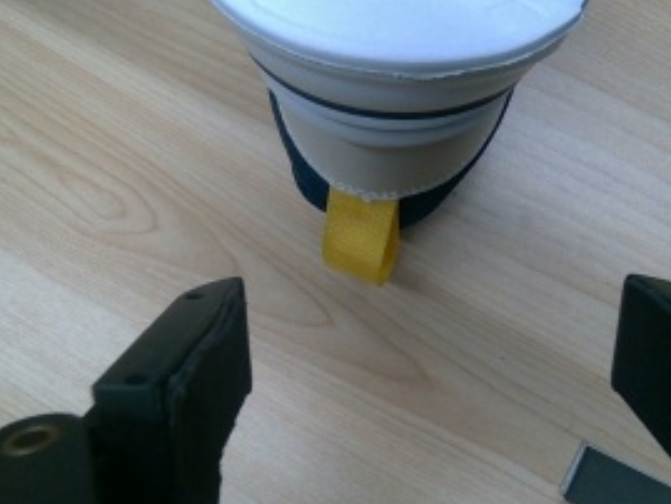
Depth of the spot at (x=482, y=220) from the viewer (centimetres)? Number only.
20.0
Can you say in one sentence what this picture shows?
It shows what looks like an upturned pale shoe with a yellow loop, resting on a wood-grain surface between dark gripper fingers.
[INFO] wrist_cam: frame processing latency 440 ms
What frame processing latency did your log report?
440 ms
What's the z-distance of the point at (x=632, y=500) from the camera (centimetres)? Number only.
17.6
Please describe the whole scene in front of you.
A light wood-grain surface fills the view, and what appears to be a shoe turned sole-up sits near the top, with a pale sole, beige sides, dark lining and a yellow tab. My black gripper fingers reach in from the left and right edges. A dark, flat piece with a lighter edge shows in the bottom right corner.
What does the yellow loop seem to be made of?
It seems to be made of woven fabric, like a ribbon or webbing.
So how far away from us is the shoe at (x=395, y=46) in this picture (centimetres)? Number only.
8.6
